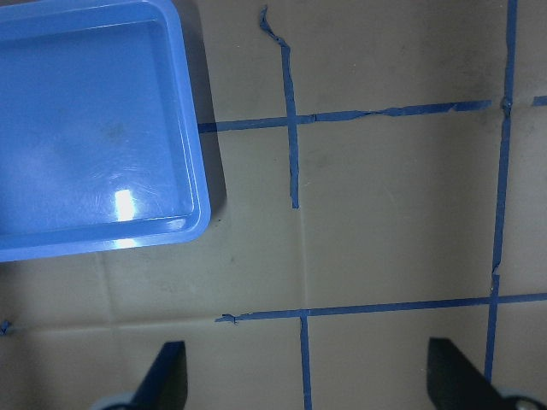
I want to know how far the spot at pixel (x=307, y=236) is from the camera. Answer in inches. Roughly is fine. Don't use digits.
nineteen inches

I want to know how far the spot at pixel (x=373, y=245) is from the camera. Answer in inches. Roughly is fine. Don't use digits.
nineteen inches

I want to know how far the spot at pixel (x=35, y=93) is from the camera. Answer in inches. Roughly is fine. Don't use digits.
seventeen inches

I want to know how far the spot at pixel (x=523, y=227) is from the camera. Answer in inches. Roughly is fine. Don't use digits.
nineteen inches

